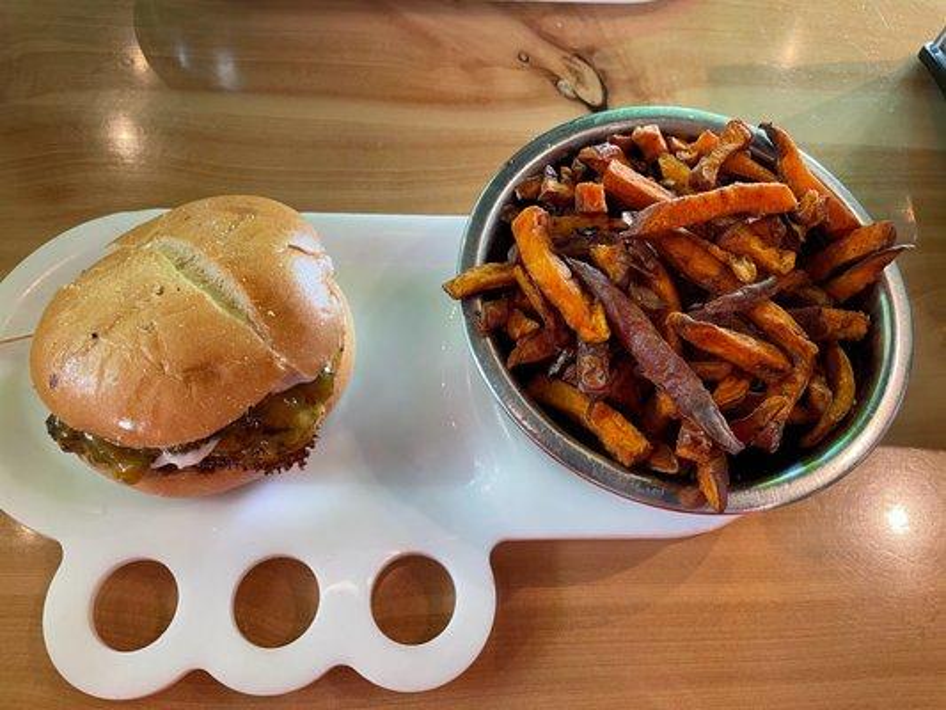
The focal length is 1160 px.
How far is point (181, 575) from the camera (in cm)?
40.0
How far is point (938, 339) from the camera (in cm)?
46.3
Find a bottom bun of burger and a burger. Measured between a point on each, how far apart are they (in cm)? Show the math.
Bottom bun of burger: at (238, 474), depth ≈ 39.8 cm
Burger: at (197, 348), depth ≈ 37.3 cm
Difference across the image ≈ 4.4 cm
Depth difference = 39.8 - 37.3 = 2.5 cm
Total distance = √(difference across the image² + depth difference²) = √(4.4² + 2.5²) = 5.1 cm
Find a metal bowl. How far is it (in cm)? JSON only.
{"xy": [751, 465], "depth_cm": 38.1}
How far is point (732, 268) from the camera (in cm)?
36.3
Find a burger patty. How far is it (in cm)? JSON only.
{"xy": [235, 442], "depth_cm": 38.9}
